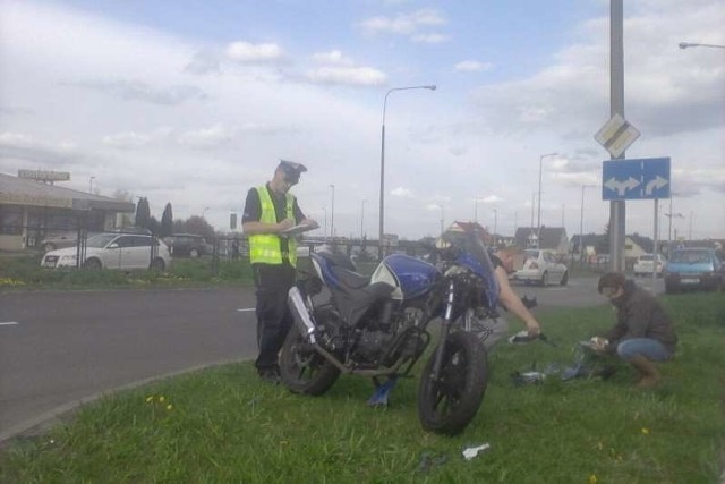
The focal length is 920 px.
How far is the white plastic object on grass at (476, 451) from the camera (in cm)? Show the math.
Edges: (463, 457), (488, 443)
Real size ~ 15.9 cm
Apparent size = sqrt((488 - 463)**2 + (457 - 443)**2) = 29 px
Depth = focal length * real size / apparent size = 920 * 15.9 / 29 = 504.4 cm
